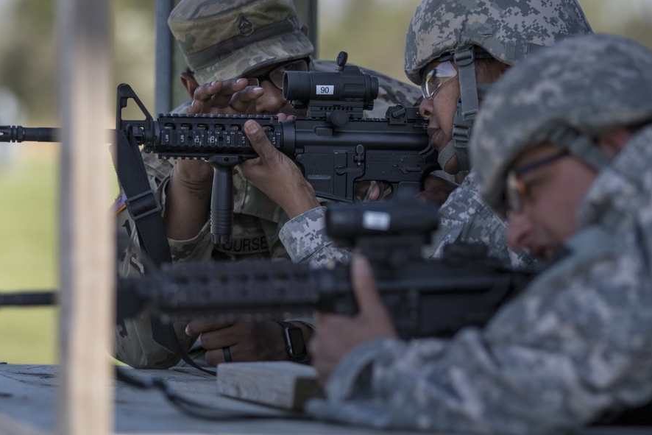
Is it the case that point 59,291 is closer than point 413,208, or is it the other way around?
point 59,291

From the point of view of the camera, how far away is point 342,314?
14.9ft

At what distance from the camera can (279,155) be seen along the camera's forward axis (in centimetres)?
762

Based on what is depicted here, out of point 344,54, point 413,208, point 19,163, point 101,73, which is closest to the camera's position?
point 101,73

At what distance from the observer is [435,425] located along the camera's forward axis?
12.9ft

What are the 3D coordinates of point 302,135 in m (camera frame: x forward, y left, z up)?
(7.78, 0.09, 0.31)

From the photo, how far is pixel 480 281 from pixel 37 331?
26.7 metres

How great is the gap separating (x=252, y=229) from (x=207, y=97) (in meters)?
0.75

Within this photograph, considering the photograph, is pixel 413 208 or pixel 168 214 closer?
pixel 413 208

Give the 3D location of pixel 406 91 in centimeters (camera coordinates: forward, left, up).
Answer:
(1009, -40, 62)

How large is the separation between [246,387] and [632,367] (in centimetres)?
158

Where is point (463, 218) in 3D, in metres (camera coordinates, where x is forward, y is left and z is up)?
(6.79, -0.46, 0.00)

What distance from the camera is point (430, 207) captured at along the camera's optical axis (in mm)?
4618

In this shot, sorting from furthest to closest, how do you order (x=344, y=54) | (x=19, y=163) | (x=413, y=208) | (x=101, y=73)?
1. (x=19, y=163)
2. (x=344, y=54)
3. (x=413, y=208)
4. (x=101, y=73)

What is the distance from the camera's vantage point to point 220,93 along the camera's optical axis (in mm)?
8171

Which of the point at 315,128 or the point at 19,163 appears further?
the point at 19,163

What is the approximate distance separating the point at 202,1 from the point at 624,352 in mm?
4946

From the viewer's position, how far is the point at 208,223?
8.40m

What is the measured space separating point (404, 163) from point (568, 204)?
3.67 m

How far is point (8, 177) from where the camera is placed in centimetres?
6038

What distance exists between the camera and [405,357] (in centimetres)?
409

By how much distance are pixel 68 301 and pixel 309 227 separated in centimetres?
339

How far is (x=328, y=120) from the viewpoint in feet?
25.6
